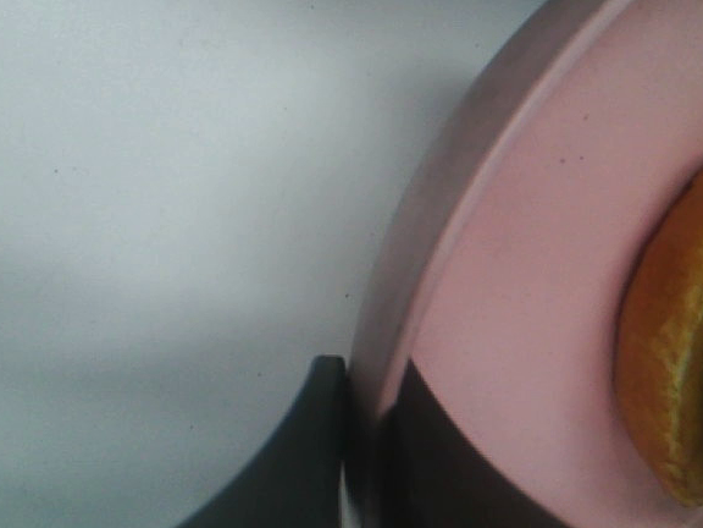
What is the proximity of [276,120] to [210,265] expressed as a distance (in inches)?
2.10

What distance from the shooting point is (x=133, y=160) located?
0.183 meters

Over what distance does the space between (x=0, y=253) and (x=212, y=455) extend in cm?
9.7

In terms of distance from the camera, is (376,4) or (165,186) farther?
(376,4)

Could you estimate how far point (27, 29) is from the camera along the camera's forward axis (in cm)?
16.2

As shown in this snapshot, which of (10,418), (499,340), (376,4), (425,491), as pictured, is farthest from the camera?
(376,4)

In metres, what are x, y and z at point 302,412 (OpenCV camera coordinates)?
(-0.007, 0.022, 0.094)

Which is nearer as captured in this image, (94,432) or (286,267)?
(94,432)

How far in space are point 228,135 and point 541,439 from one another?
0.129 meters

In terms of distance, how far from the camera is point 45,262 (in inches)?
6.95

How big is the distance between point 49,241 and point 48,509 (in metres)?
0.083

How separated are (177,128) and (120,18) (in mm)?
34

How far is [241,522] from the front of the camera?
6.6 centimetres

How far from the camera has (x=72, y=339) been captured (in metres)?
0.185

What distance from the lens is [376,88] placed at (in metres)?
0.221

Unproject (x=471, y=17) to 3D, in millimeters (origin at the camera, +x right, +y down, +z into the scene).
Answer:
(47, -96, 236)

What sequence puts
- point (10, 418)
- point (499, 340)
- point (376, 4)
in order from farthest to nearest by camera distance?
point (376, 4)
point (10, 418)
point (499, 340)

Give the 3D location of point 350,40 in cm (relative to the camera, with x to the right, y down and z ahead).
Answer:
(0.0, -7.8, 21.1)

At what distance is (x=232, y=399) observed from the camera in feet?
0.712

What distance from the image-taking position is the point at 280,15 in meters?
0.197

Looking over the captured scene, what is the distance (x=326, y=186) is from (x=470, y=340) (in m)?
0.112

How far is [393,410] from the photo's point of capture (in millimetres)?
95
